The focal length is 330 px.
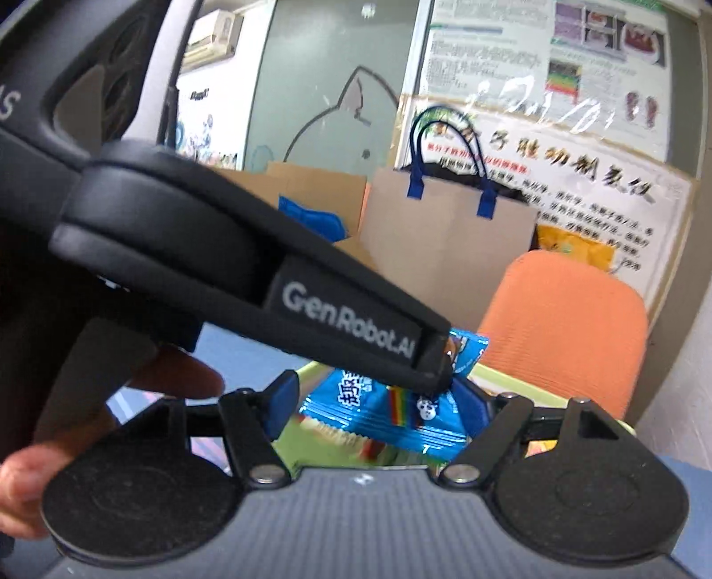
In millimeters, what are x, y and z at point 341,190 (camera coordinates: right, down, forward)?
(-67, -281, 846)

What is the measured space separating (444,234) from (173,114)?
2.332 feet

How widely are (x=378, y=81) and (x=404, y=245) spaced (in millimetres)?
682

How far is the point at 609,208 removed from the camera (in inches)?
28.45

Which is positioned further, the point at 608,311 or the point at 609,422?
the point at 608,311

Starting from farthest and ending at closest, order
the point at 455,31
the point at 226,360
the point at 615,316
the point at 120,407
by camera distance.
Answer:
1. the point at 455,31
2. the point at 615,316
3. the point at 226,360
4. the point at 120,407

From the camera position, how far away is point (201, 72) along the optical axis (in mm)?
1536

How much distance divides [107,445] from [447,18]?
1239 mm

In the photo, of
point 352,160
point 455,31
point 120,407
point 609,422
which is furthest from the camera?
point 352,160

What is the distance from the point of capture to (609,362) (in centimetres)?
52.1

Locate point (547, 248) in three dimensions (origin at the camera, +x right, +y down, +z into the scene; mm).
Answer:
(506, -135, 828)

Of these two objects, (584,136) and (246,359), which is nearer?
(246,359)

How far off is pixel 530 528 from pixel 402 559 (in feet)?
0.069

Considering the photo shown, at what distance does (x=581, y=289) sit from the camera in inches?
22.05

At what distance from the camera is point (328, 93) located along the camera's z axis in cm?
114.4

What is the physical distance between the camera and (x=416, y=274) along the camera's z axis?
2.698 ft

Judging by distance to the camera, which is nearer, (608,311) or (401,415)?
(401,415)

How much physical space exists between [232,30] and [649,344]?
2338 millimetres

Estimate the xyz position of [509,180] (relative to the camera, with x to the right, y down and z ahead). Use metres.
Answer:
(0.422, -0.345, 0.876)

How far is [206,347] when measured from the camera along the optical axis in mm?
378

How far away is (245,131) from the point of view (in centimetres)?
143.4

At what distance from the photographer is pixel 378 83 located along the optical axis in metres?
1.023

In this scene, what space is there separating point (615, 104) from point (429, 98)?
0.591 m
